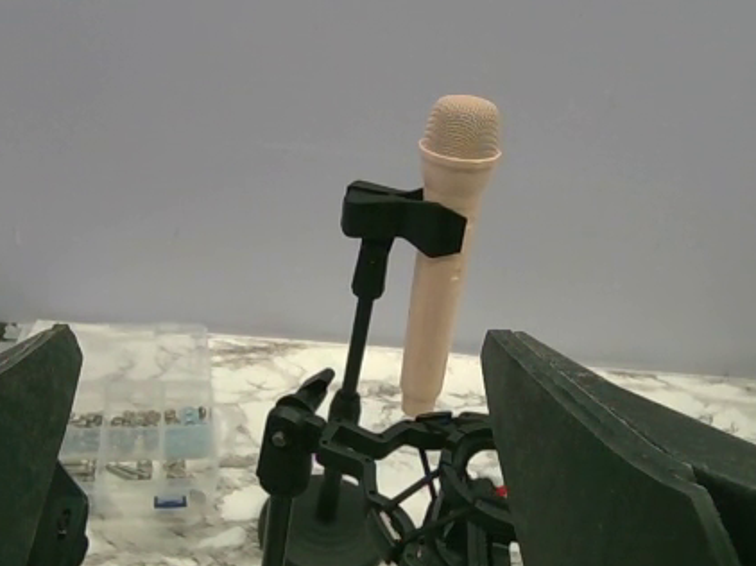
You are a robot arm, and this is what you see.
Operator: how far do the fingers have to go forward to get to the microphone
Tell me briefly.
Robot: Still 0.236 m.
Operator: Estimate the left/right move needed to align the gripper with the microphone. Tell me briefly.
Robot: Around 0.092 m to the right.
